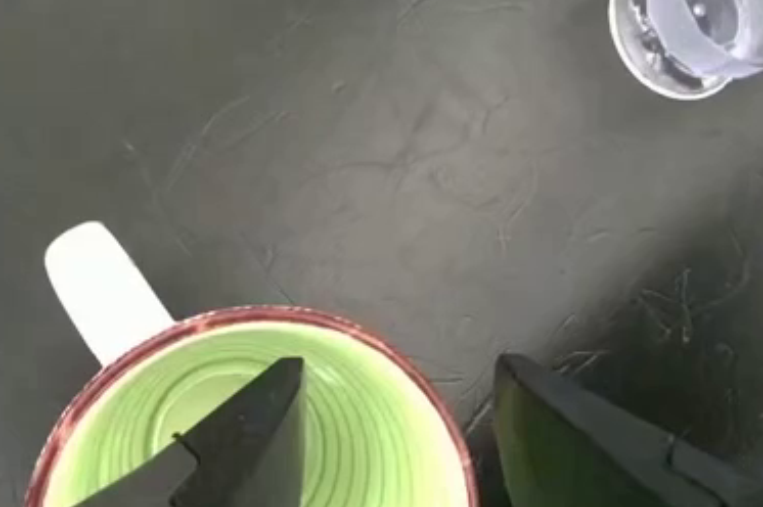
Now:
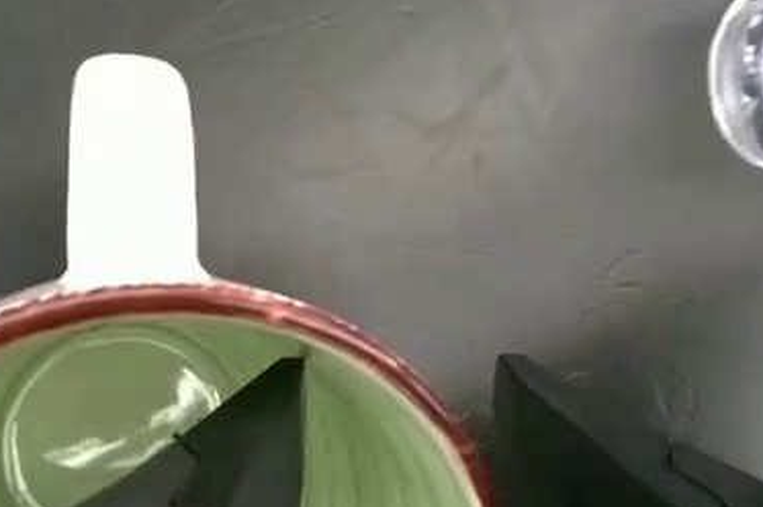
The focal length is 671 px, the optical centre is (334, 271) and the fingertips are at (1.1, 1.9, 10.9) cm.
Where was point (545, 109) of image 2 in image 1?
[476, 119]
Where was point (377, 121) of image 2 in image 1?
[341, 174]
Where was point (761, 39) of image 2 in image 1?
out of view
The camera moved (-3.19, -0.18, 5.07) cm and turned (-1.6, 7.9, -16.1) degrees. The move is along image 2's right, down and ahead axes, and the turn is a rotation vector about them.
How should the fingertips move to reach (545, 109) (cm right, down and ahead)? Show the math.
Match in image 1: (476, 119)
Lens distortion: small
Corrected for the turn = (476, 119) rotated by (1.6, -7.9, 16.1) degrees = (421, 135)
Shift in x = 421 − 545 = -124 px
Pixels from centre = 421 − 334 = 87 px
Depth = (focal length × move right − pixels from centre × move ahead) ÷ shift = (671 × (-3.19) − 87 × 5.07) ÷ (-124) = (-2140.49 − 441.09) ÷ (-124) = -2581.58 ÷ (-124) = 20.8 cm
Right of the camera = (x − centre x) × depth ÷ focal length = (545 − 334) × 20.8 ÷ 671 = 6.5 cm
Down from the camera = (y − centre y) × depth ÷ focal length = (109 − 271) × 20.8 ÷ 671 = -5.0 cm
From the fingertips = (right, down, depth) − fingertips = (6.5, -5.0, 20.8) − (1.1, 1.9, 10.9) = (5.4, -6.9, 9.9) cm
Between the fingers? no
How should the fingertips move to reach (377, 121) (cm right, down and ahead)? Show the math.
Match in image 1: (341, 174)
Lens distortion: small
Corrected for the turn = (341, 174) rotated by (1.6, -7.9, 16.1) degrees = (279, 147)
Shift in x = 279 − 377 = -98 px
Pixels from centre = 279 − 334 = -55 px
Depth = (focal length × move right − pixels from centre × move ahead) ÷ shift = (671 × (-3.19) − (-55) × 5.07) ÷ (-98) = (-2140.49 − (-278.85)) ÷ (-98) = -1861.64 ÷ (-98) = 19.0 cm
Right of the camera = (x − centre x) × depth ÷ focal length = (377 − 334) × 19.0 ÷ 671 = 1.2 cm
Down from the camera = (y − centre y) × depth ÷ focal length = (121 − 271) × 19.0 ÷ 671 = -4.2 cm
From the fingertips = (right, down, depth) − fingertips = (1.2, -4.2, 19.0) − (1.1, 1.9, 10.9) = (0.1, -6.1, 8.1) cm
Between the fingers? no
